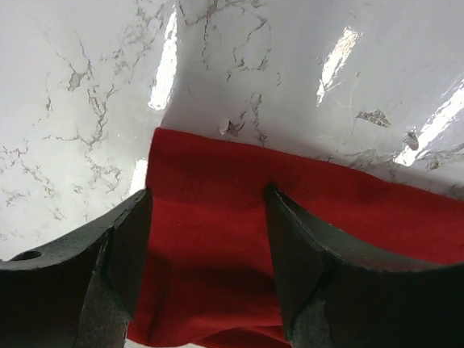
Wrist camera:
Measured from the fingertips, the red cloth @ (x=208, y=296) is 2.6in away.
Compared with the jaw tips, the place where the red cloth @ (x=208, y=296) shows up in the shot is lower.
